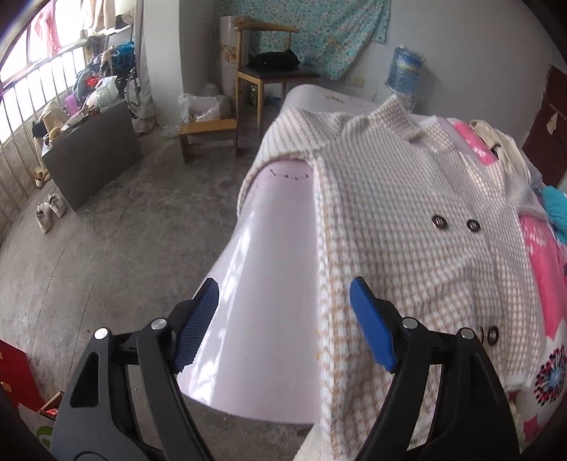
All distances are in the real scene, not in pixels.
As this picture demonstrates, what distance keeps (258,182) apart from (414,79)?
1.781 metres

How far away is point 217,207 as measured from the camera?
89.2cm

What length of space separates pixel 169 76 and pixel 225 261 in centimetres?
148.8

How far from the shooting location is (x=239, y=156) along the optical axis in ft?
3.678

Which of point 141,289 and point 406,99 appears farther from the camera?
point 406,99

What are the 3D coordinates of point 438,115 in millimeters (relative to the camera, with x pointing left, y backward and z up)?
(-1508, -1540, 1084)

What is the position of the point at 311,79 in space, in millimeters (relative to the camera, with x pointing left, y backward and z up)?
(-155, -1051, 851)

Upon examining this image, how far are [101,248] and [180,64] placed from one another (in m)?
1.169

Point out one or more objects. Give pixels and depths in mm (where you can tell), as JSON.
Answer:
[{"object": "low stool", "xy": [210, 126], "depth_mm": 978}, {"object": "coat", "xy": [407, 220], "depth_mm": 259}, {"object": "wooden chair", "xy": [269, 70], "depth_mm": 999}, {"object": "dark cabinet", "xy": [95, 156]}, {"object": "pale lilac sheet", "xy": [269, 248], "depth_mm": 234}]

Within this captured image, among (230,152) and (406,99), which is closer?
(230,152)

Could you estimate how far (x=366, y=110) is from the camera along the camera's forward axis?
0.545m

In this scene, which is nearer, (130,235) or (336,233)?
(336,233)

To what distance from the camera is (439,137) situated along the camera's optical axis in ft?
1.434

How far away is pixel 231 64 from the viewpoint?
4.136ft

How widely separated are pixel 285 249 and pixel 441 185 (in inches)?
12.31

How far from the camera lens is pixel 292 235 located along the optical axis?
0.244 meters

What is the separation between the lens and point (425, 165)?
1.169 feet

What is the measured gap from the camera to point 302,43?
4.203ft
